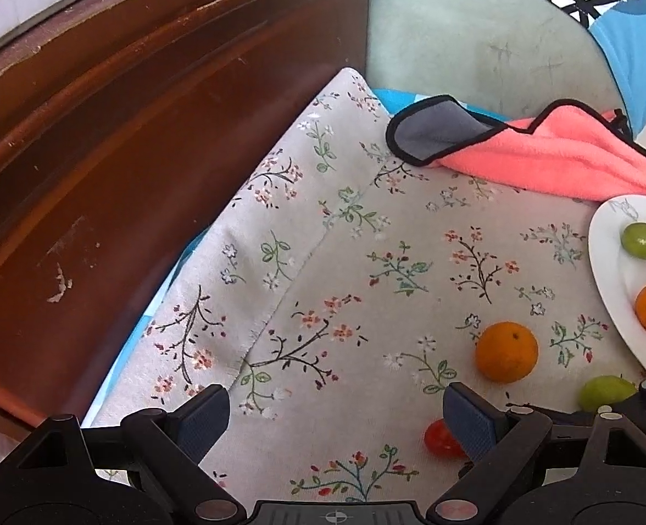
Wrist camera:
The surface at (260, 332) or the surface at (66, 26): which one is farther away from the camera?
The surface at (260, 332).
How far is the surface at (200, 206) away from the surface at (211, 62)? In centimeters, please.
8.3 cm.
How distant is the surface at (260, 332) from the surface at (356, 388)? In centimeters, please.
6.2 cm.
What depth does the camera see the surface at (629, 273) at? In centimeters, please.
23.7 cm.
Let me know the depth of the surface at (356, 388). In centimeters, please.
20.2 cm.
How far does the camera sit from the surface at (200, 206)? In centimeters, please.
23.2 cm.
